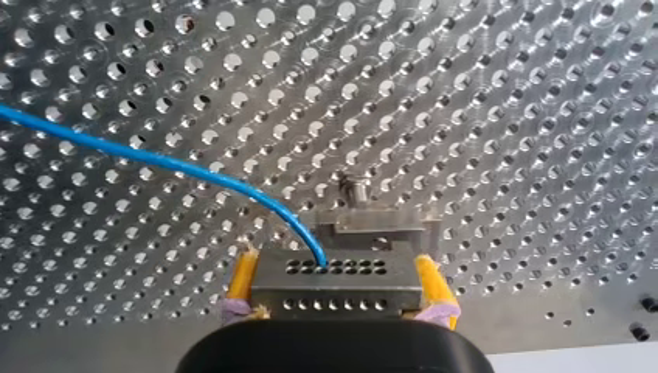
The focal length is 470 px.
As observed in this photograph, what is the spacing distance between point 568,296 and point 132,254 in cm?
30.0

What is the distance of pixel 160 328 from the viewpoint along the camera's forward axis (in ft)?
1.104

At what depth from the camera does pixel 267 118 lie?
0.258m

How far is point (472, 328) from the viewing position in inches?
13.62

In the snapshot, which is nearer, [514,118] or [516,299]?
[514,118]

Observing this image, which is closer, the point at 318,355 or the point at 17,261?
the point at 318,355

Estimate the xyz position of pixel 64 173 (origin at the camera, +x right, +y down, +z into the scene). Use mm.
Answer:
(-154, -15, 271)

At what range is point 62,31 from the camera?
232 millimetres

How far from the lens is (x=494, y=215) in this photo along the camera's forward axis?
0.969 feet

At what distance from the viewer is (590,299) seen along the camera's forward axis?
0.335m

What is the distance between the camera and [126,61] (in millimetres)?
240

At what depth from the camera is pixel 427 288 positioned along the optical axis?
0.386ft

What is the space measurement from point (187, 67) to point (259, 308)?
0.557ft

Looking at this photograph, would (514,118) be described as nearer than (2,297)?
Yes

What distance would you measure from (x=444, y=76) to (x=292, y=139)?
8.9 cm

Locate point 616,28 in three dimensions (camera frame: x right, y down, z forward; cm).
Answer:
(14.6, -8.7, 23.9)

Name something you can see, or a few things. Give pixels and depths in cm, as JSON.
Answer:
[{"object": "metal connector", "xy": [334, 283], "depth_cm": 11.1}, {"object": "perforated desk", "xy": [505, 117], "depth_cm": 26.2}, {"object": "holder", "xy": [379, 224], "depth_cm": 15.9}]

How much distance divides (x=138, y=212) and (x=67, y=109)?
2.75 inches
